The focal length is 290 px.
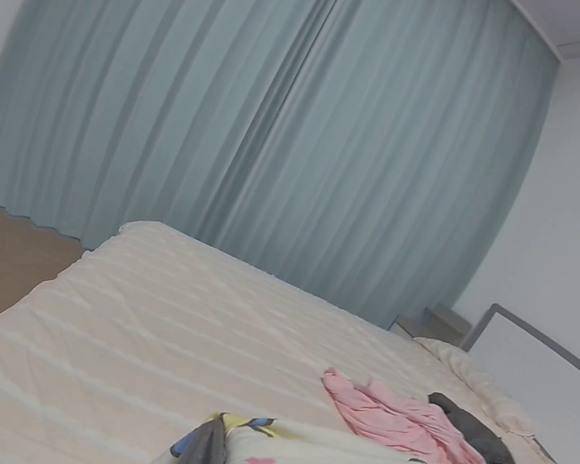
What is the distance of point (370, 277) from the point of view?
5.695 feet

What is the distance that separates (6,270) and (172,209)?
86.3 cm

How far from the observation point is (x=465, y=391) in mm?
1099

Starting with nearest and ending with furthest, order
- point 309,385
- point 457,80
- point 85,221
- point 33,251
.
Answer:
point 309,385
point 33,251
point 85,221
point 457,80

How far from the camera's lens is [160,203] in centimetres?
140.8

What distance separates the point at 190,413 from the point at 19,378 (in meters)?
0.232

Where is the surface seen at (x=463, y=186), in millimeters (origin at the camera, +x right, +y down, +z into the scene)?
(1100, -309, 1756)

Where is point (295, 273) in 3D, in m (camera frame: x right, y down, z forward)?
(0.036, 0.230, 1.617)

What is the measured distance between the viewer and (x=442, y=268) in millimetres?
1860

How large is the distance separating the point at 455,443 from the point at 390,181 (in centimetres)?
135.8

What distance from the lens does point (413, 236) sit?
1743 mm

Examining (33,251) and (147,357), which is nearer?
(147,357)

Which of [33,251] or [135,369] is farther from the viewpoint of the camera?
[33,251]

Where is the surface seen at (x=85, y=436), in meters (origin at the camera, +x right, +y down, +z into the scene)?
(-0.212, 0.218, 0.208)

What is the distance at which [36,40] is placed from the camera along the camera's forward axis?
1057 millimetres

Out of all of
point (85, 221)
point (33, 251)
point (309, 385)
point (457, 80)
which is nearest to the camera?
point (309, 385)

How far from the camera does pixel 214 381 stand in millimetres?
421

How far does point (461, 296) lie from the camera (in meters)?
1.969

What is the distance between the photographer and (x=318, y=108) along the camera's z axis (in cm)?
146.4

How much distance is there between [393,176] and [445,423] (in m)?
1.320

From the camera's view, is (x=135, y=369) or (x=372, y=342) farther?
(x=372, y=342)

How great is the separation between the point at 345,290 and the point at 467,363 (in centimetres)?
78.2

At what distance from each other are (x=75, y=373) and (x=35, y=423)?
0.094m
